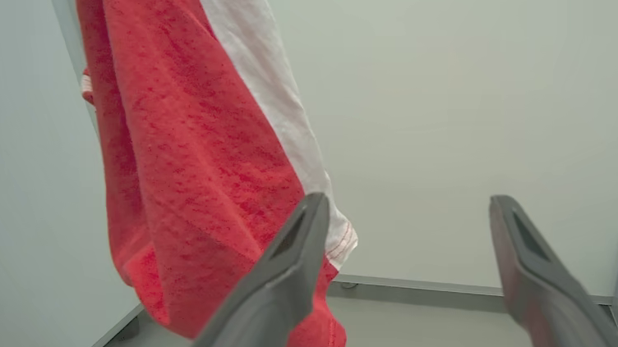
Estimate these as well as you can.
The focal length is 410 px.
depth reading for the spot at (530, 157): 631 mm
camera depth of the spot at (394, 68): 668 mm
the spot at (607, 239) depth: 625 mm
the spot at (373, 261) z distance from camera: 832 mm
camera range to the spot at (322, 71): 721 mm
viewer distance to the spot at (66, 75): 742 mm
Distance (the spot at (530, 157), the spot at (394, 68)): 278 mm
the spot at (462, 55) depth: 617 mm
